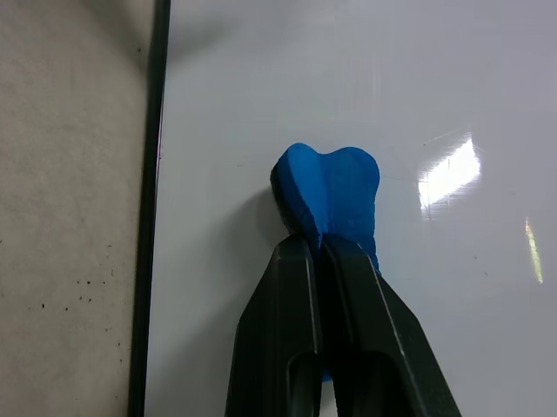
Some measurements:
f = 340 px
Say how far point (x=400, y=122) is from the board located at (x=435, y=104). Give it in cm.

1.8

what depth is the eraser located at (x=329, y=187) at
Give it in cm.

10.6

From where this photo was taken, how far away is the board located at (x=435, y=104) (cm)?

13.8

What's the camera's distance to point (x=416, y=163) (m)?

0.128

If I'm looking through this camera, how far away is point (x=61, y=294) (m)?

0.090

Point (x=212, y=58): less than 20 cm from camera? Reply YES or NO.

YES

